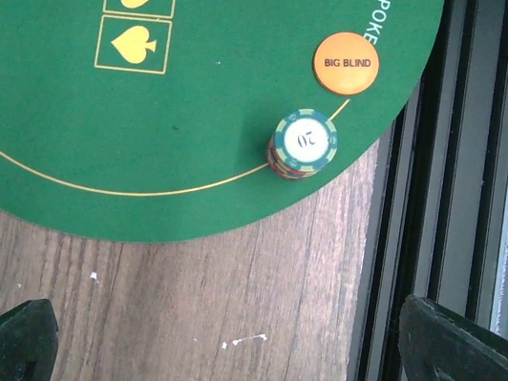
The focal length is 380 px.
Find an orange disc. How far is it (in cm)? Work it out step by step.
Pixel: (346, 62)
Endpoints: (323, 41), (368, 86)
Size in the image = sqrt((368 - 323)^2 + (86 - 41)^2) = 64 px
True size: about 4.9 cm
Depth = focal length * true size / size in the image = 380 * 4.9 / 64 = 29.1 cm
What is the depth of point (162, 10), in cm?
29.2
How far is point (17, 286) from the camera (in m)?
0.280
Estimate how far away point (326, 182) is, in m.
0.279
